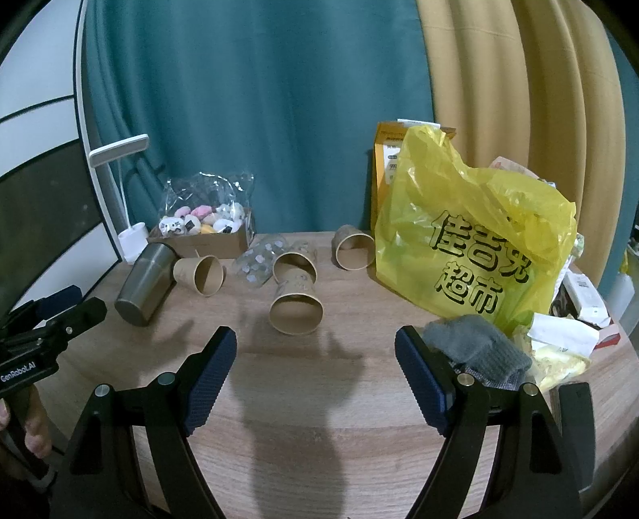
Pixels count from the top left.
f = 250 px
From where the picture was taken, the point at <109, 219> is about 19 inches away.
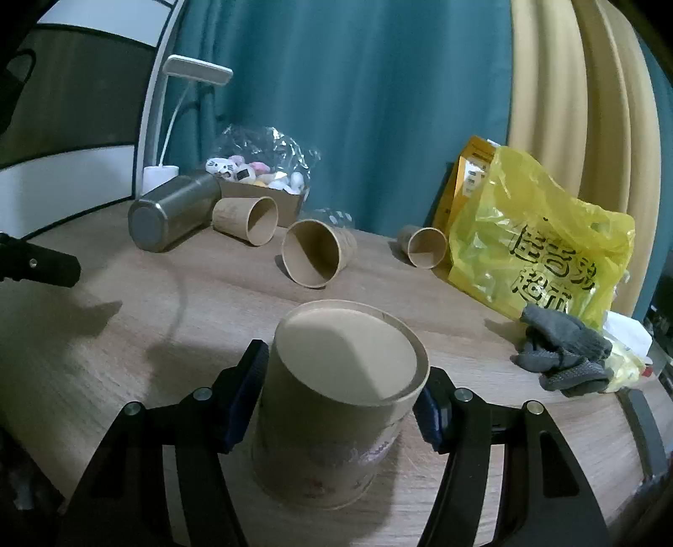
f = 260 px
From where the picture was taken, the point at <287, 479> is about 3 inches away.
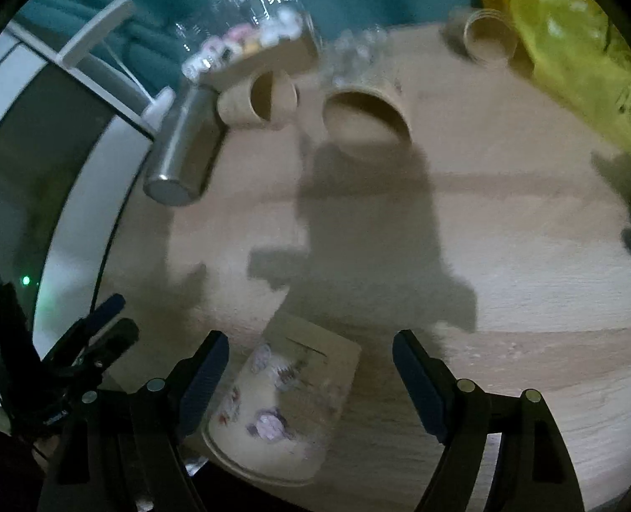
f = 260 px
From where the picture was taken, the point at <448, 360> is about 5 inches away.
